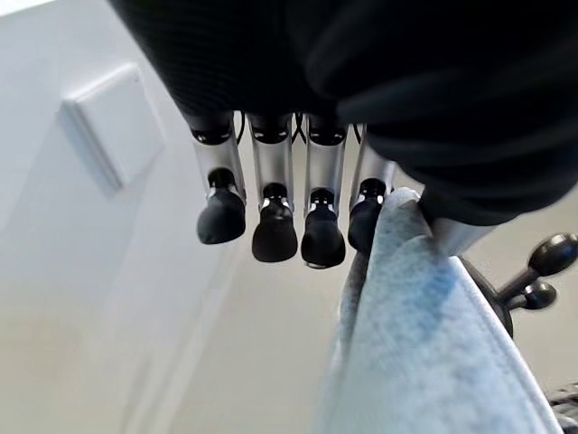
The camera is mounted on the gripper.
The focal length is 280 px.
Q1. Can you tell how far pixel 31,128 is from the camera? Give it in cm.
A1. 20.6 centimetres

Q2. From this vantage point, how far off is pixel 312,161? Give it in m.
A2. 0.137 metres

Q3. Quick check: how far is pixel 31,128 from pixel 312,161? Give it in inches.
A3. 8.5 inches

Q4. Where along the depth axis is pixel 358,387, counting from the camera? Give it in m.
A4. 0.061 metres

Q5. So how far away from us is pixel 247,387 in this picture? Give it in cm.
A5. 53.1 centimetres

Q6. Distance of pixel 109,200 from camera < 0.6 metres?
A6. yes

